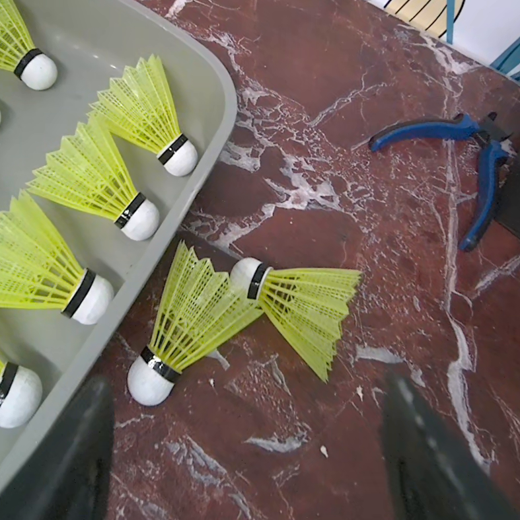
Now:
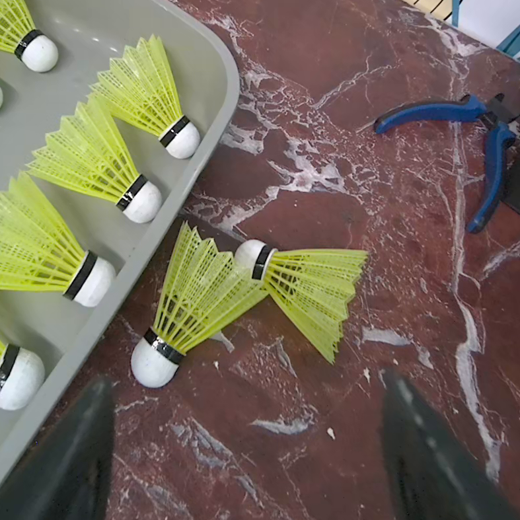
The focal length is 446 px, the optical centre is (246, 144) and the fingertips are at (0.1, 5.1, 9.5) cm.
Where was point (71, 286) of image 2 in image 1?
[69, 304]
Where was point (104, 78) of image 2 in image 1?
[104, 97]
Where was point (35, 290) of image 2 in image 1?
[34, 308]
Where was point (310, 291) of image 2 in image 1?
[304, 310]
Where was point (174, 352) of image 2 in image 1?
[170, 370]
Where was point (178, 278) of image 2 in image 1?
[175, 297]
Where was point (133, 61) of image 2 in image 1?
[132, 80]
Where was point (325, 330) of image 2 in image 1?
[319, 349]
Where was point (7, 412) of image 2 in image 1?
[6, 430]
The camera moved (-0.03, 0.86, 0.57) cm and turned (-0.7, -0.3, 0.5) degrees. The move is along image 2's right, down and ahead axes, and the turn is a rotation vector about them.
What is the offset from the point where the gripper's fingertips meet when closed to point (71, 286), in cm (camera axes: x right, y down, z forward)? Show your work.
Same point in image 1: (69, 304)
Lens distortion: small, but non-square pixels can throw off triangulation
Estimated depth ≈ 24.4 cm
Right of the camera ≈ -9.6 cm
Down from the camera ≈ 7.2 cm
From the fingertips = (right, down, depth) - fingertips = (-9.6, 7.2, 24.4) - (0.1, 5.1, 9.5) = (-9.7, 2.1, 14.9) cm
Would closing now pinch that exact spot? no
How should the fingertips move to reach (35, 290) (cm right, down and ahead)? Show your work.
Same point in image 1: (34, 308)
Lens distortion: small, but non-square pixels can throw off triangulation
Estimated depth ≈ 24.6 cm
Right of the camera ≈ -11.6 cm
Down from the camera ≈ 7.5 cm
From the fingertips = (right, down, depth) - fingertips = (-11.6, 7.5, 24.6) - (0.1, 5.1, 9.5) = (-11.7, 2.4, 15.1) cm
Would closing now pinch that exact spot? no
